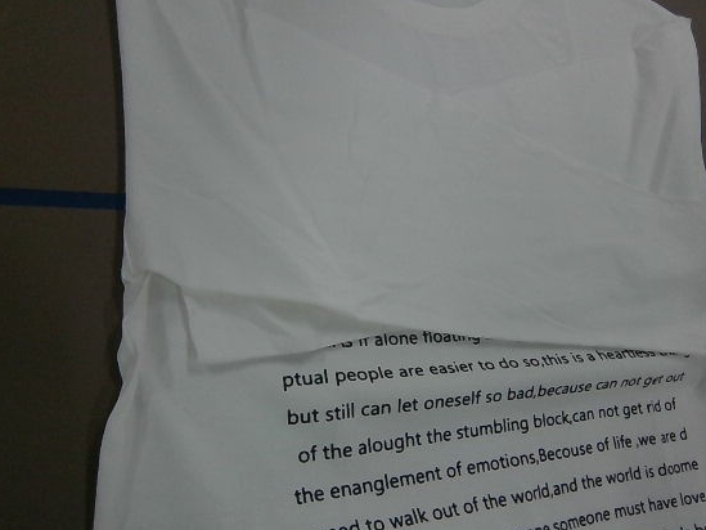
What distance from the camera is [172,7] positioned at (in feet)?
1.308

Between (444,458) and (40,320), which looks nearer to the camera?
(40,320)

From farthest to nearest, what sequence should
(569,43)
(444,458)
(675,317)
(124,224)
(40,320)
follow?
(569,43) → (675,317) → (444,458) → (124,224) → (40,320)

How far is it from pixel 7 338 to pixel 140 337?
0.222 ft

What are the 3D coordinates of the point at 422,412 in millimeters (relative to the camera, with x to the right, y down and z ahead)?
(44, 94, 381)

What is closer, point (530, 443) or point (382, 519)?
point (382, 519)

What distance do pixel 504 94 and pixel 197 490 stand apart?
36.6cm

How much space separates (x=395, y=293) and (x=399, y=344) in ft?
0.110

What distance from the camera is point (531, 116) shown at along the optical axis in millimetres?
484

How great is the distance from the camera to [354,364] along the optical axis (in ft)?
1.235

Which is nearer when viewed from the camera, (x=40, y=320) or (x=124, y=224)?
(x=40, y=320)

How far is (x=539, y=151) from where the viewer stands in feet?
1.561

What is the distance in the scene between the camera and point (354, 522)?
35.0 centimetres

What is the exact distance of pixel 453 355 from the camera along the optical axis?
0.402 meters

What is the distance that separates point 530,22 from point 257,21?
0.782 feet

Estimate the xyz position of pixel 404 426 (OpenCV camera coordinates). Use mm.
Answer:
(33, 102, 377)

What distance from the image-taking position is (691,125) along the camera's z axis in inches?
21.43

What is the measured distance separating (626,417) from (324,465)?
0.773 feet

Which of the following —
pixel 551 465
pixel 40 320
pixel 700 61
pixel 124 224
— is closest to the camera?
pixel 40 320

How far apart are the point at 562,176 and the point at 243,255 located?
0.872 feet

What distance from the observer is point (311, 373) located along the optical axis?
14.36 inches

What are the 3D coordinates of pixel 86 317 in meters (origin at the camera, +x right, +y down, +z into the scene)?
(-0.148, 0.029, 0.329)

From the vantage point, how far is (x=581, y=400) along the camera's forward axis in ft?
1.406
